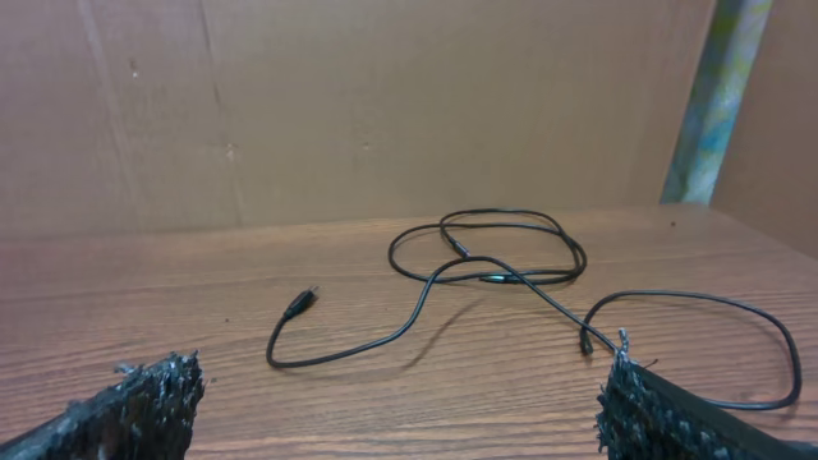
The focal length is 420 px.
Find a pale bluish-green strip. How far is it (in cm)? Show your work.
Pixel: (718, 104)
Edge pixels: (690, 93), (738, 107)
Size in the image = √((738 − 690)² + (107 − 93)²) = 50 px
Actual size ≈ 7.7 cm
Depth = focal length × actual size ÷ size in the image = 420 × 7.7 ÷ 50 = 64.7 cm
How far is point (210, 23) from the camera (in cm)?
51.4
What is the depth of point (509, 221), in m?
0.62
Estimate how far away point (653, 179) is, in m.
0.66
